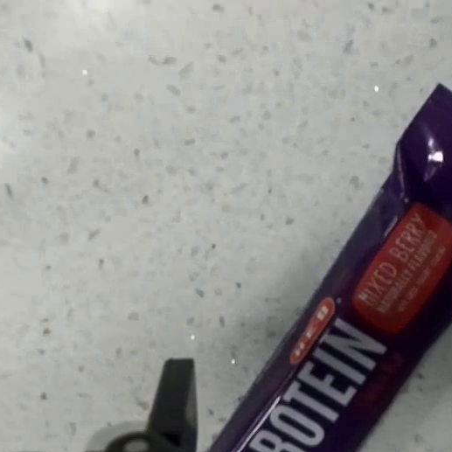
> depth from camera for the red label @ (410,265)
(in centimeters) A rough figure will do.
18
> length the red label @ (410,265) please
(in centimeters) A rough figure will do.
3
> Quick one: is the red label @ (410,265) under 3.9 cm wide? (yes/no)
Yes
